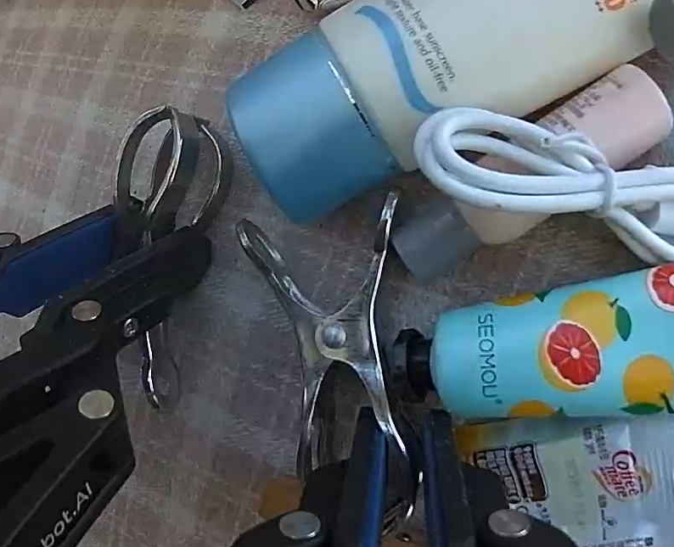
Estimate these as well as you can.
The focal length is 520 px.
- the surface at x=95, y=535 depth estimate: 172 mm
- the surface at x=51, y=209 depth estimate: 181 mm
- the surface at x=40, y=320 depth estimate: 101 mm
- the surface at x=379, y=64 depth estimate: 106 mm
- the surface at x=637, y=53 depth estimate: 98 mm
